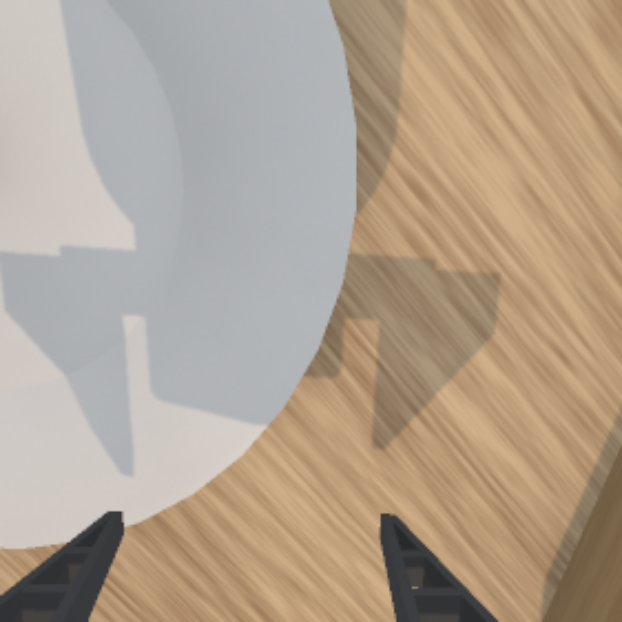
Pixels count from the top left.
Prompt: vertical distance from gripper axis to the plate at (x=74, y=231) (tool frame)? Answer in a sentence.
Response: From the hand camera's perspective, the plate is offset from the gripper centerline by 7.0 cm up.

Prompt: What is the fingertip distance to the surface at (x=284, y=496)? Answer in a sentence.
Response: The separation between the fingertips and the surface at (x=284, y=496) measures 2.8 cm.

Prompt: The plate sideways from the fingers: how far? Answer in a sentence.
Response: The left/right displacement of the plate relative to the tool tip is 4.7 cm left.

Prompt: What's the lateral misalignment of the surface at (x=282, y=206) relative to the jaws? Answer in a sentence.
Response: To be in line with the surface at (x=282, y=206), the fingertips should slide 0.8 cm right.

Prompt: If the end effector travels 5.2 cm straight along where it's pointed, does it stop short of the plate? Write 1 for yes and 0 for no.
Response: 0

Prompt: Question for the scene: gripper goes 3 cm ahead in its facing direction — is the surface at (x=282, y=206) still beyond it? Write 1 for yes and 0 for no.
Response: 0

